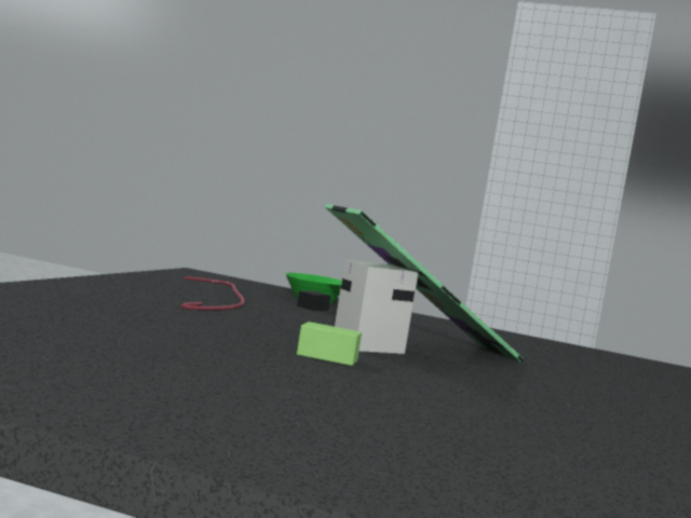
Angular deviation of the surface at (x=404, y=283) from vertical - 0 deg
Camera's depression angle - 4 deg
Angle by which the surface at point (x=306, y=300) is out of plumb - 0 deg
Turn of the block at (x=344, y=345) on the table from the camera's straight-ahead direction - 79 deg
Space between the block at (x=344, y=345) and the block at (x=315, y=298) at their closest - 25.0cm
